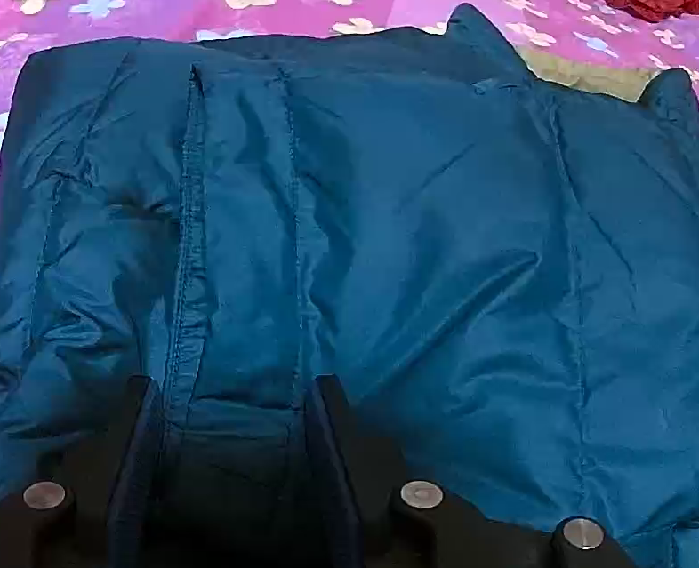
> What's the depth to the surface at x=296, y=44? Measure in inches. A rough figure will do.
10 in
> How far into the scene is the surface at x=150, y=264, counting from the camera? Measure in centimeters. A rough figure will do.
12 cm
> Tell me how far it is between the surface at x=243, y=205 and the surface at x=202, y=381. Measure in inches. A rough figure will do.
2 in
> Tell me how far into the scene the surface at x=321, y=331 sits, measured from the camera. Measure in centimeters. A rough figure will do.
13 cm
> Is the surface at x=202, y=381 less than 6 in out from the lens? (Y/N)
Y
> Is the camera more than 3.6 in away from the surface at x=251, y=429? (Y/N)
Y
